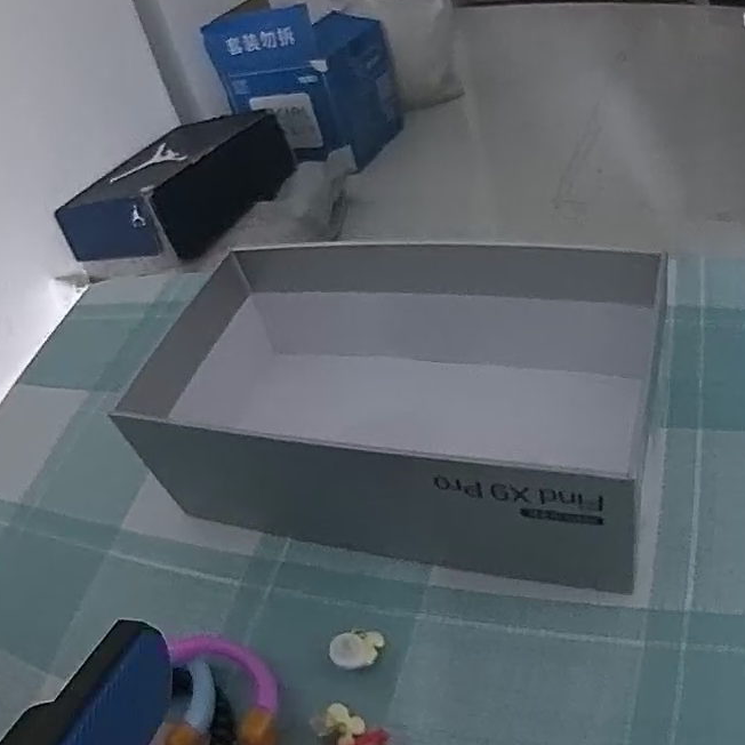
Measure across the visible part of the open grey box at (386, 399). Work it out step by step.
Real span ~ 11.6 cm
Opposite edges: (366, 552), (407, 244)
Apparent span = sqrt((407 - 366)**2 + (552 - 244)**2) = 311 px
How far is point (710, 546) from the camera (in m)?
0.22
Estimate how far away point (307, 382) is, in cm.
30.6
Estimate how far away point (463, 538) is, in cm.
21.6
